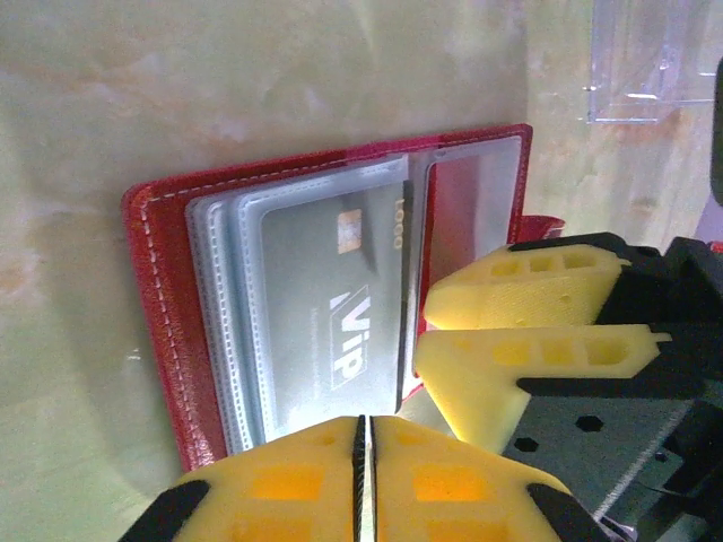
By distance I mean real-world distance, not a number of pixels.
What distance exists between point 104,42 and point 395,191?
0.264 feet

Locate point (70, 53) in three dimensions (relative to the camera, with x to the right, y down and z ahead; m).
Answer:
(-0.050, -0.037, 0.075)

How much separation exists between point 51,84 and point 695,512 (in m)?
0.178

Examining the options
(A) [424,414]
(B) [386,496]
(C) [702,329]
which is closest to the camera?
(B) [386,496]

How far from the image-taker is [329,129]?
11.8 cm

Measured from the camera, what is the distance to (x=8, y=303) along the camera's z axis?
0.080m

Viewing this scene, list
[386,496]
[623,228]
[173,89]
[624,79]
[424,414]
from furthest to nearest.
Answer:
[623,228], [624,79], [424,414], [173,89], [386,496]

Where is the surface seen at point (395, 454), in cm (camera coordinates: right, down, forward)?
(0.6, 3.0, 7.3)

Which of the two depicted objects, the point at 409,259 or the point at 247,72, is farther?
the point at 409,259

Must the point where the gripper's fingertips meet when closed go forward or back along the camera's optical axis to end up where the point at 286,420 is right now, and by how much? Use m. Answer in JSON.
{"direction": "forward", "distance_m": 0.028}

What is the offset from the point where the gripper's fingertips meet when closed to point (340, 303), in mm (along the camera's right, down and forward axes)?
(-7, -21, 31)

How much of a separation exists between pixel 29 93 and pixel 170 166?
2.6 centimetres

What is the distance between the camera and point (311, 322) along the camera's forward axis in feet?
0.392

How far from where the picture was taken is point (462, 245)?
174 millimetres

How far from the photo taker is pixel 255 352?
0.353 ft

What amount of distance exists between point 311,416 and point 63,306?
0.072 meters

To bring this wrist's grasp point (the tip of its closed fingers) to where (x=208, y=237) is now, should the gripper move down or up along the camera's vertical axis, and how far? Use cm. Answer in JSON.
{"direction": "up", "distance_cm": 3.7}

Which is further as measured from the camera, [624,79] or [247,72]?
[624,79]

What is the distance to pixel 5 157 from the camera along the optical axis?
7.4 cm

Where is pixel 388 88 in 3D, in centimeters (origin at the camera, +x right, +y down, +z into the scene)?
(0.8, -5.3, 12.8)

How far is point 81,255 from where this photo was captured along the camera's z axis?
0.283 ft

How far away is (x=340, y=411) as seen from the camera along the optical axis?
0.141 m

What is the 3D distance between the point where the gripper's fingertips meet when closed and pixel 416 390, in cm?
8.3

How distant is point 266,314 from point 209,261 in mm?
20

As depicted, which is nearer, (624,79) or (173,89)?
(173,89)

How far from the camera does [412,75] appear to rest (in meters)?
0.133

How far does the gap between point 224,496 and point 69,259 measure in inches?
2.19
